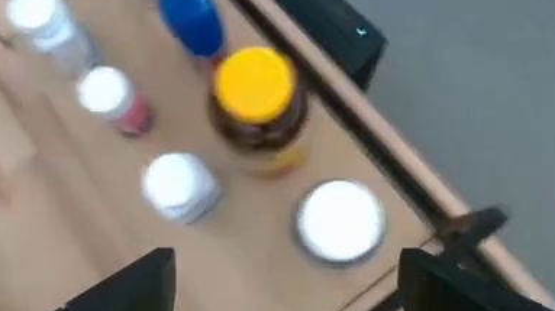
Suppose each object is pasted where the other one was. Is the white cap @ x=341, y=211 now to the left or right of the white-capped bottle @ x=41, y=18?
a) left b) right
a) left
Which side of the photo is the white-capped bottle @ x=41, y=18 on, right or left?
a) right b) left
b) left
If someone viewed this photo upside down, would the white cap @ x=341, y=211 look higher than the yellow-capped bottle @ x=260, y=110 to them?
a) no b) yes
b) yes
